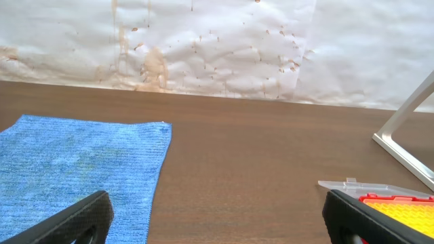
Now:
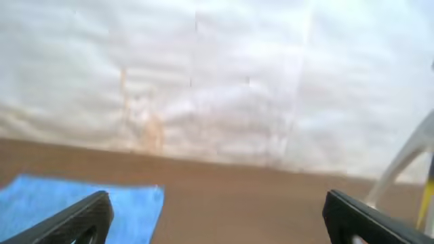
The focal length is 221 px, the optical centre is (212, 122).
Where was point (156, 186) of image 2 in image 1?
[162, 121]
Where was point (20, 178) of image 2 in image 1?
[23, 118]
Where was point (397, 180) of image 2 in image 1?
[416, 109]
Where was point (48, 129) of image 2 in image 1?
[44, 69]
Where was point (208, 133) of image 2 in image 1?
[214, 66]
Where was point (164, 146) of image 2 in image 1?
[168, 82]
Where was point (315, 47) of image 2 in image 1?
out of view
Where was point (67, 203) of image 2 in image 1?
[73, 139]
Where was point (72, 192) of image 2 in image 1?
[78, 128]
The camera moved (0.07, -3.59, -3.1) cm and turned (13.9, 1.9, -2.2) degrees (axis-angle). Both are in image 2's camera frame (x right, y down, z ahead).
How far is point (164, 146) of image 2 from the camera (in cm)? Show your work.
Match in image 1: (168, 82)
Lens distortion: small
With the camera's turn undone = (168, 82) rotated by (-13.9, -1.9, 2.2) degrees = (162, 134)
Disparity in y = 134 − 146 = -12 px
Pixels from centre = 134 − 122 = 12 px
Depth = (focal length × move down − pixels from centre × move ahead) ÷ disparity = (221 × (-3.59) − 12 × (-3.1)) ÷ (-12) = (-793.39 − (-37.2)) ÷ (-12) = -756.19 ÷ (-12) = 63.0 cm
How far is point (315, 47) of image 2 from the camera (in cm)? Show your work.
Match in image 1: out of view, so can't triangulate
Depth by eye ≈ 60.0 cm
